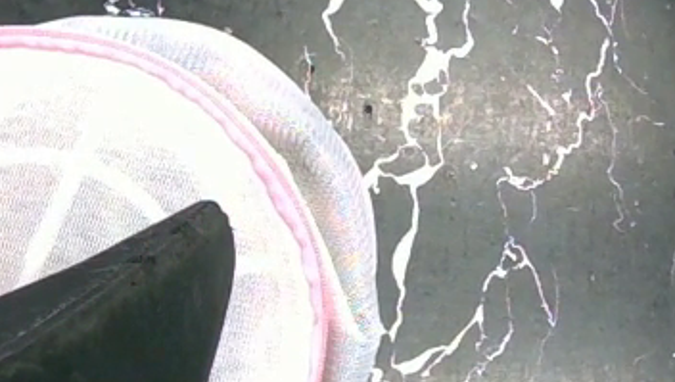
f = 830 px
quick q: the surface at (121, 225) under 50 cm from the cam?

Yep

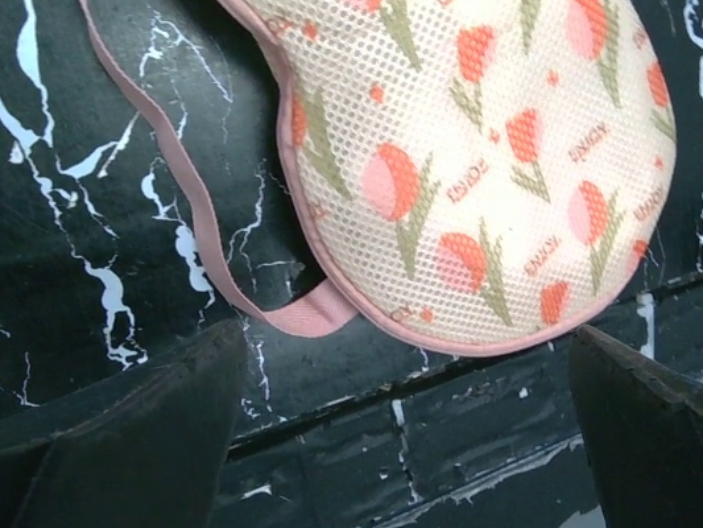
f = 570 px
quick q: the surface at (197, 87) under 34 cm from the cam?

Yep

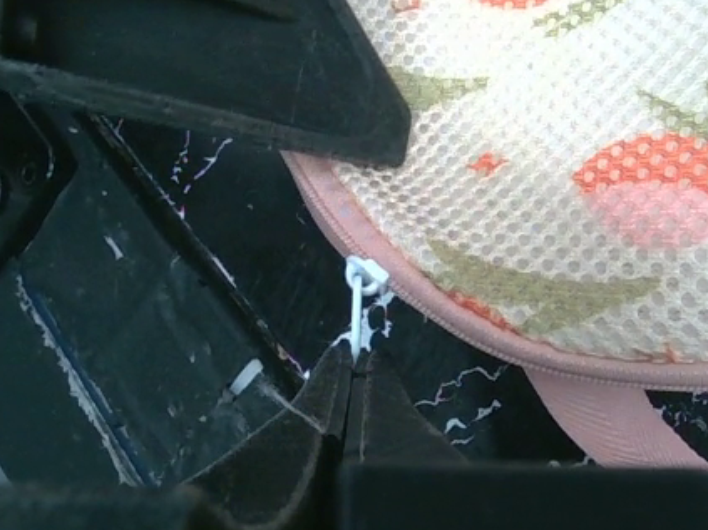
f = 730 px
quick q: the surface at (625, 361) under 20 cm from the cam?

Yep

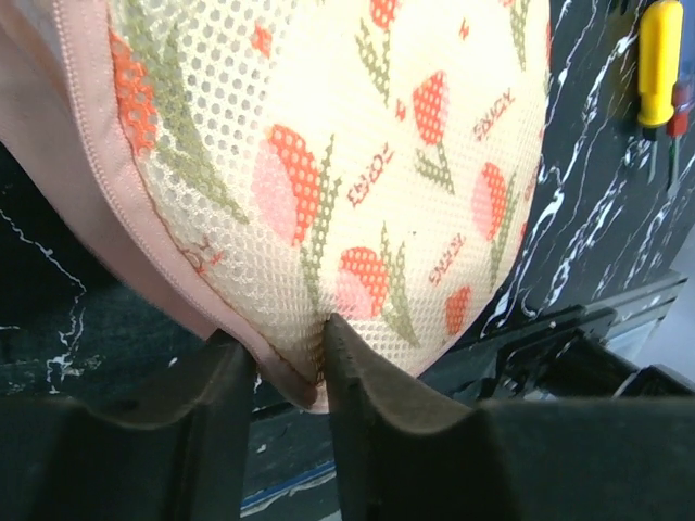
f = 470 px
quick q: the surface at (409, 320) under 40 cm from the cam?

Yep

